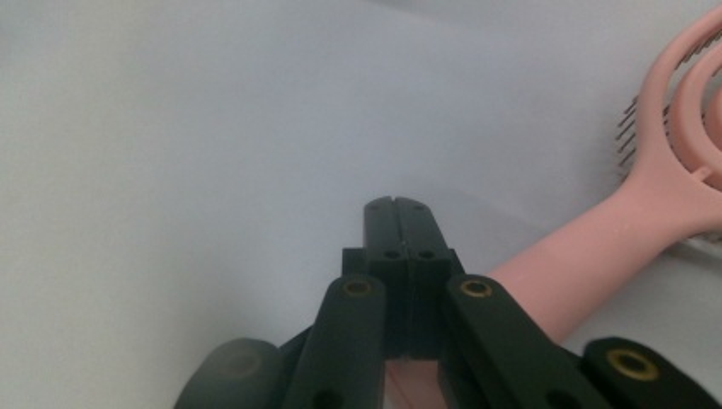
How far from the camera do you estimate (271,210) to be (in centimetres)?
15.5

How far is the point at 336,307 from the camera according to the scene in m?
0.067

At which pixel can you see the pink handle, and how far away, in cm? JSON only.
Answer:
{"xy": [598, 263], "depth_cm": 10.2}

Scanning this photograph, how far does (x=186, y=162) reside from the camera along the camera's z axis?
0.175 meters

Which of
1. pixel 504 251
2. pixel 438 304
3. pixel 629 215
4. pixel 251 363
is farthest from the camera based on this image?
pixel 504 251

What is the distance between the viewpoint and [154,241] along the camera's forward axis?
0.160m

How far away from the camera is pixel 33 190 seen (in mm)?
186

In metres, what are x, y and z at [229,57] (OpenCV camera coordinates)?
(-0.071, -0.081, 0.201)

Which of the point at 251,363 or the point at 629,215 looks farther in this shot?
the point at 629,215

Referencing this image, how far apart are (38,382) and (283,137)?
13.7 cm

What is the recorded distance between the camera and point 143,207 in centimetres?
16.8

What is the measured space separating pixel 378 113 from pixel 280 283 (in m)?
0.085

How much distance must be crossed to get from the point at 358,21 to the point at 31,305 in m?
0.201

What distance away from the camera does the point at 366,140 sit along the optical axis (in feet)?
0.529

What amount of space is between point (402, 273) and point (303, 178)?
0.090 m

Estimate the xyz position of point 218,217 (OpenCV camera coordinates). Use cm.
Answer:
(-6.1, 0.5, 15.9)

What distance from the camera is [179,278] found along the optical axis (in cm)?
15.0

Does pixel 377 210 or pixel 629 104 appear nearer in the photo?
pixel 377 210
